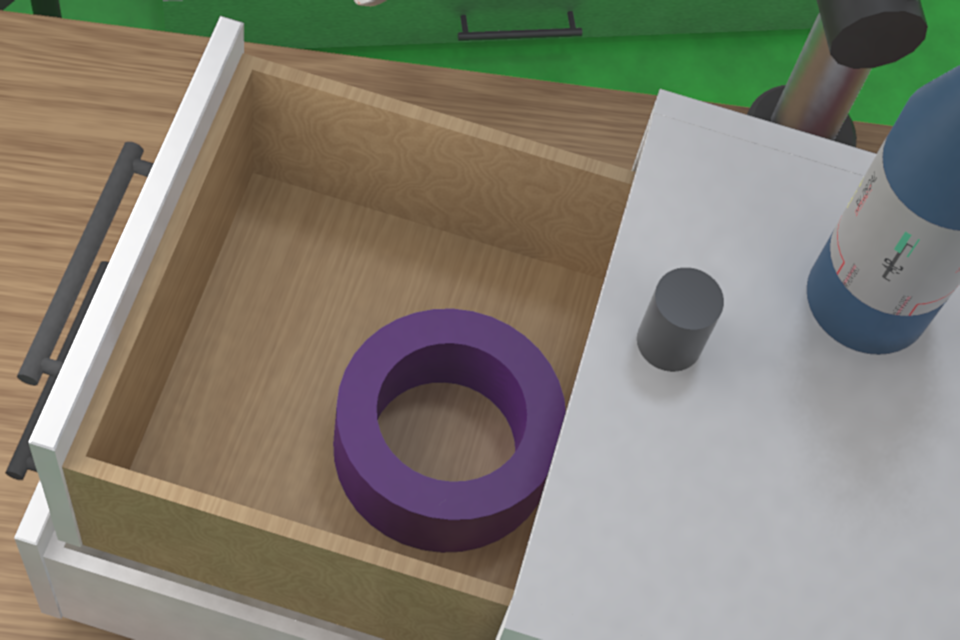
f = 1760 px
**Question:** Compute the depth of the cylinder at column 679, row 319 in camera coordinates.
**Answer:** Roughly 763 mm

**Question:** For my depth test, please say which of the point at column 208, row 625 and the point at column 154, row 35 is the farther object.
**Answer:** The point at column 154, row 35

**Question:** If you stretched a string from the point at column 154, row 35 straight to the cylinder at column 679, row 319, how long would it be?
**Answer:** Roughly 586 mm

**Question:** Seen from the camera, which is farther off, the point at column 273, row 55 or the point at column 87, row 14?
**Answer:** The point at column 87, row 14

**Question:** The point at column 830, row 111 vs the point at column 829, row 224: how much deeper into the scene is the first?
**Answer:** Roughly 294 mm

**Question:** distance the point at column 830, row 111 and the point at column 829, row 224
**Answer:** Roughly 313 mm

